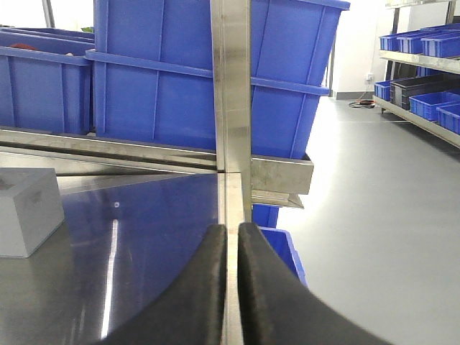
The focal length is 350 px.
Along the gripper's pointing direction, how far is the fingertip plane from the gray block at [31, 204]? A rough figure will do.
Looks like 29 centimeters.

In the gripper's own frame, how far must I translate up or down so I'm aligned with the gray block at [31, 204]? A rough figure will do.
Move the gripper 14 centimeters down.

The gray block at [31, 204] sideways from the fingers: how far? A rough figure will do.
About 24 centimeters to the left, I think.

